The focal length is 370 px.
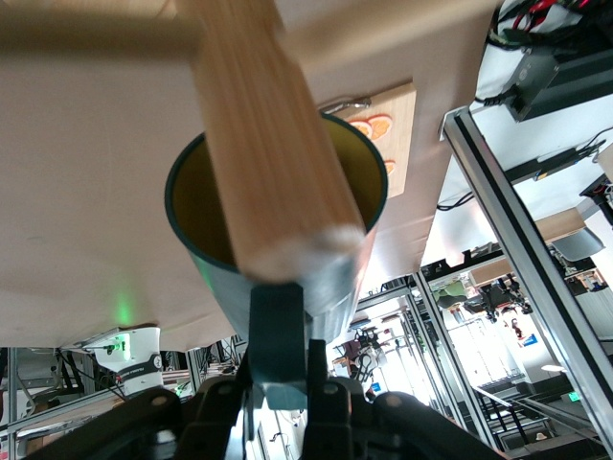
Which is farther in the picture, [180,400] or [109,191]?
[109,191]

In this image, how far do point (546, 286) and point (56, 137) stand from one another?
2.037 feet

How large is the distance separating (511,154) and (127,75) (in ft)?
2.658

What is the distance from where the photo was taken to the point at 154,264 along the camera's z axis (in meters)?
0.766

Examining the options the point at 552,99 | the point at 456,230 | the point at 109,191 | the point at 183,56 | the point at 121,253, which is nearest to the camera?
the point at 183,56

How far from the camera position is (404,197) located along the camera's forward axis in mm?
864

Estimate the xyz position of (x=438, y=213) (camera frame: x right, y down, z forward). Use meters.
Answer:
(0.366, -0.059, 1.055)

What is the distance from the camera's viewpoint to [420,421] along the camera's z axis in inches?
3.95

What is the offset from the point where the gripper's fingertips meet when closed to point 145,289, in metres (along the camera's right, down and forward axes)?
(-0.384, 0.072, 0.723)

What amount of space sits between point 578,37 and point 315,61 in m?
0.343

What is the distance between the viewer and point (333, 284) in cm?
11.6

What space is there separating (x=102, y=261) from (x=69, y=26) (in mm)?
485

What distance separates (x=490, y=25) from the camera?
450 mm

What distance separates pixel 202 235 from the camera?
5.62 inches

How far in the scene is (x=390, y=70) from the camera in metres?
0.461

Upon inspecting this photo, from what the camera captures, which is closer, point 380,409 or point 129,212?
point 380,409

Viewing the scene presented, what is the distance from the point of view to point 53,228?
54.1 cm

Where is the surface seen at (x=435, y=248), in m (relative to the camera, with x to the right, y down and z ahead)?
(0.498, 0.058, 1.469)

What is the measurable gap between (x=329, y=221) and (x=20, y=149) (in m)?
0.444

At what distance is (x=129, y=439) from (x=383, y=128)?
0.513 meters

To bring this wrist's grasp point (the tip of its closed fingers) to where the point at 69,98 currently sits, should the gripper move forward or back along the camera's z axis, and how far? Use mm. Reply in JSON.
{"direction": "forward", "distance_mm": 192}

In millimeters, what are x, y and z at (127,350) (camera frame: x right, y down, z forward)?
(-556, 355, 1128)

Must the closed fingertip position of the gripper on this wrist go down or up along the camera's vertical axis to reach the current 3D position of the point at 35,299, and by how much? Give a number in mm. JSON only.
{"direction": "down", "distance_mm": 70}

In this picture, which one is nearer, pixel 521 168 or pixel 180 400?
pixel 180 400

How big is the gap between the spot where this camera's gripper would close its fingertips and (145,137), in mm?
371

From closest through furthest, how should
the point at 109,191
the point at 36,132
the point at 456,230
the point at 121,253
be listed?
1. the point at 36,132
2. the point at 109,191
3. the point at 121,253
4. the point at 456,230

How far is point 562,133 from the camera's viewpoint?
2.695 ft
